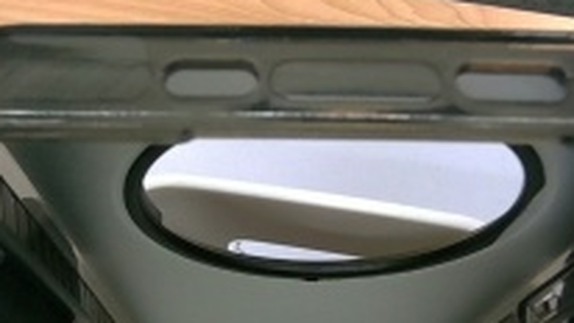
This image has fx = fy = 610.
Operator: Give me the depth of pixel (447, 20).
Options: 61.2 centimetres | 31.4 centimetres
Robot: 31.4 centimetres
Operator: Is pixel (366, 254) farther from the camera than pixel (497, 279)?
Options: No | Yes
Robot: Yes
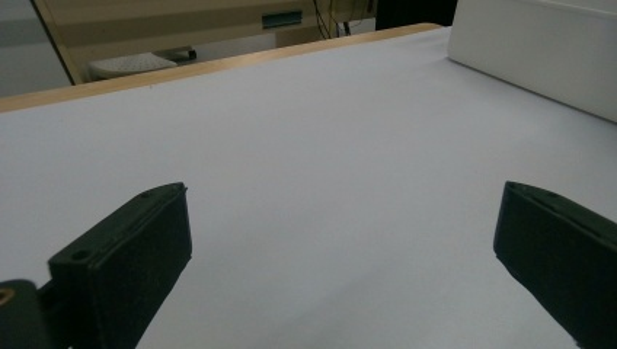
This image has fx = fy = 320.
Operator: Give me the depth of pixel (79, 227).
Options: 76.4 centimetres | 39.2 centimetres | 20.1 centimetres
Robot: 20.1 centimetres
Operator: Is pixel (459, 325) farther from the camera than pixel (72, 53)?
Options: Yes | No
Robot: No
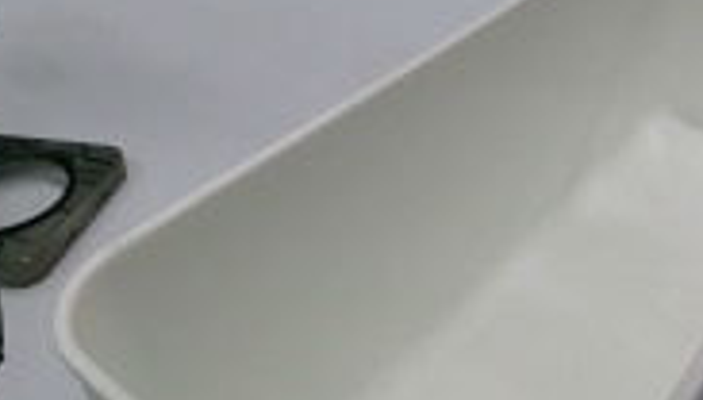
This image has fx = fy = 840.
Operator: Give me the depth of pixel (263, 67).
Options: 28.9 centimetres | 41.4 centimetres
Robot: 41.4 centimetres
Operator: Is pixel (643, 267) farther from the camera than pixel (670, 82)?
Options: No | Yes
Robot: No
